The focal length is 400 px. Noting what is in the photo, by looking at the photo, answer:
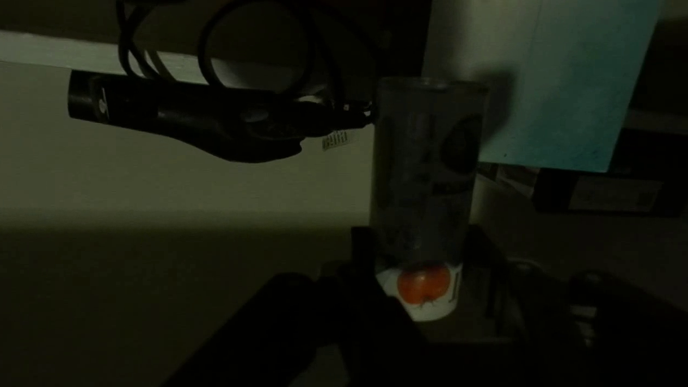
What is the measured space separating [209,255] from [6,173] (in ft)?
0.907

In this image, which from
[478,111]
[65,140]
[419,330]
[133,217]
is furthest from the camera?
[133,217]

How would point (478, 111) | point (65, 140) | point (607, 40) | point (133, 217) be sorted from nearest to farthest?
point (478, 111)
point (607, 40)
point (65, 140)
point (133, 217)

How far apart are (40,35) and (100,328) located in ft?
1.652

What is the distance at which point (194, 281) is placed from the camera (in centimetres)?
62.7

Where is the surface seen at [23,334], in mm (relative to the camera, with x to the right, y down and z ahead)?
(-472, 208, 587)

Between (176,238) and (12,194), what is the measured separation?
210mm

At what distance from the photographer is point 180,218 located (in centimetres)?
59.4

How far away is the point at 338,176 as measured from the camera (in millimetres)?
618

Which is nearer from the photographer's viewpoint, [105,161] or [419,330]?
[419,330]

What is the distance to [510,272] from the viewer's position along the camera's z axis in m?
0.123

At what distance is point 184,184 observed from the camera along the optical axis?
0.577 metres

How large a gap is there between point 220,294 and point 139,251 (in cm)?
13.9

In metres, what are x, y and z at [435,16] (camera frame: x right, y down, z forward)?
(0.045, -0.088, 0.199)

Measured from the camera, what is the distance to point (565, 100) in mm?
224

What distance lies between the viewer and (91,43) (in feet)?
0.864

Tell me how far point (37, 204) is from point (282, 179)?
1.078 feet

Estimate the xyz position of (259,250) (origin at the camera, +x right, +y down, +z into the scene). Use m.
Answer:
(-0.136, 0.091, 0.639)

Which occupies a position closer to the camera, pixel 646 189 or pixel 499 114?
pixel 499 114

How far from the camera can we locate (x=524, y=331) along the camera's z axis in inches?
3.67

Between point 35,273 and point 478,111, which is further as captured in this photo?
point 35,273

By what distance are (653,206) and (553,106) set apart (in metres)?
0.517

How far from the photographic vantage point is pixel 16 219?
1.771ft
